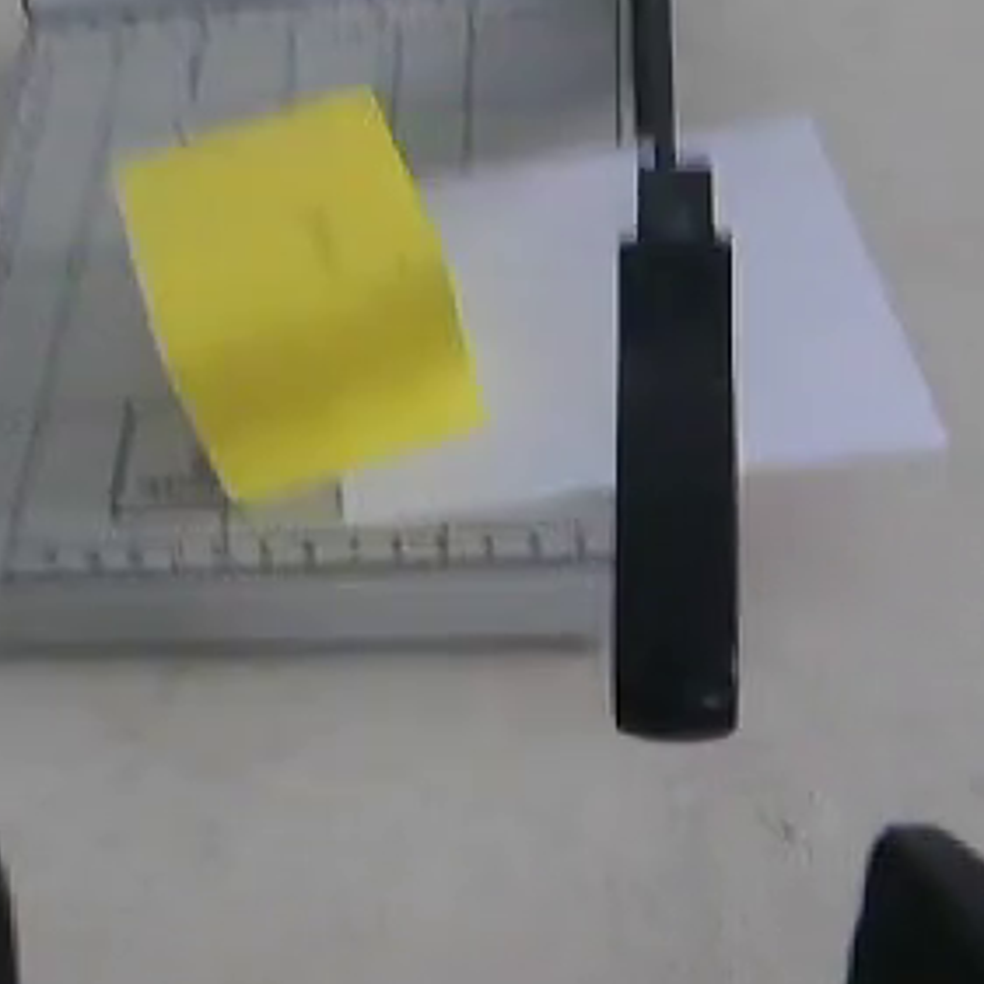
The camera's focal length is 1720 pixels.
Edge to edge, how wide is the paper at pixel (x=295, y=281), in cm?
Around 5.9 cm
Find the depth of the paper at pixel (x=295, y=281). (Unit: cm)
Around 34.3 cm
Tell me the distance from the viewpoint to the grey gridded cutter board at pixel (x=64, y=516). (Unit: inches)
Around 15.5 in
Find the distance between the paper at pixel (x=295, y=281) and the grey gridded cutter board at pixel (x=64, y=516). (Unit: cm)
Around 9.0 cm
